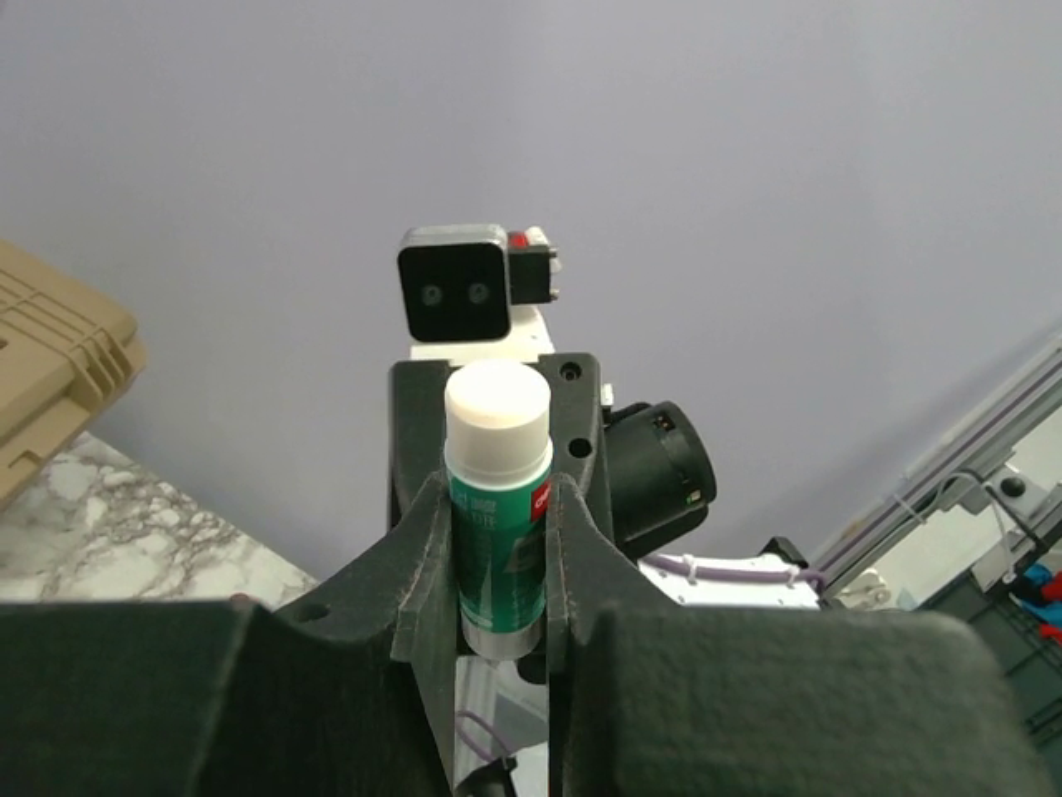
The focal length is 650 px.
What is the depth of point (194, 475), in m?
0.766
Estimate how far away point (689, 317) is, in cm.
68.7
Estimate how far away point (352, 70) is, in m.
0.605
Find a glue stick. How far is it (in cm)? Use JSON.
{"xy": [500, 447], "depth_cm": 10.7}
